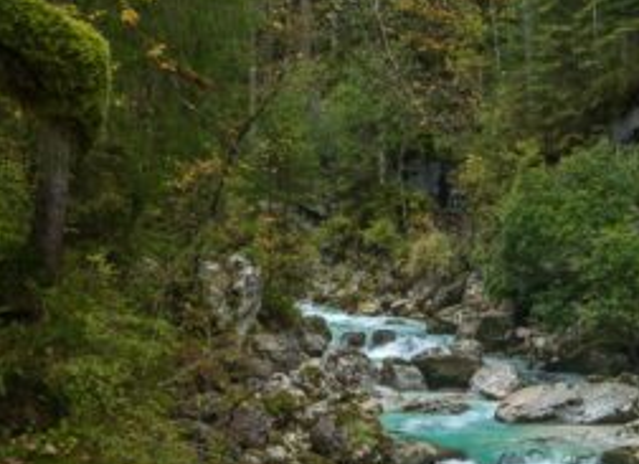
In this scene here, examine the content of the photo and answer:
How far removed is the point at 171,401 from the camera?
406 inches

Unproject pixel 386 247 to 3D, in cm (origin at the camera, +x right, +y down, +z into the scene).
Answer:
(168, 38, 2969)

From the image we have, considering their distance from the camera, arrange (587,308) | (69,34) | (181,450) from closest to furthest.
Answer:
(69,34) < (181,450) < (587,308)

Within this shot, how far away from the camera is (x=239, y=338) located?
47.8ft

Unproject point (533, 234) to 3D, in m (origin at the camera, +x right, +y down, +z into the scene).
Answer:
(3.93, 0.05, 21.88)

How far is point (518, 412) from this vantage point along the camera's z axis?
685 inches

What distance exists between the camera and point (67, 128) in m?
2.49

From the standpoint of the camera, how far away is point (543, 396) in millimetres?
17913

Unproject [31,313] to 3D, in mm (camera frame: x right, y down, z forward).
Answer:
(-2535, 715, 10270)

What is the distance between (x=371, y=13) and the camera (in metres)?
3.84

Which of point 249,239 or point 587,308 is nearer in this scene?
point 249,239

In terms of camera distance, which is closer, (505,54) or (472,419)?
(472,419)

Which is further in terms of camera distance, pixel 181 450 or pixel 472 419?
pixel 472 419

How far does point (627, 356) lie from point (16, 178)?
1319cm

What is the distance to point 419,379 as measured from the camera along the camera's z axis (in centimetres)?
1972

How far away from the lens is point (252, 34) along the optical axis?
13.3 meters

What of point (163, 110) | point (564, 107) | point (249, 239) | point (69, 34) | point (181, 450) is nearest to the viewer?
point (69, 34)

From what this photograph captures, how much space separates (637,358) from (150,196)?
1142 cm

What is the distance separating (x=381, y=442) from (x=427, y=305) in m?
14.0

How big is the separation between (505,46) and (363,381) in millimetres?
13044

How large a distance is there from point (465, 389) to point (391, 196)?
37.8ft

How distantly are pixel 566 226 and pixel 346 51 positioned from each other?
57.6 ft

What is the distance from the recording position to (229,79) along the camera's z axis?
1330cm
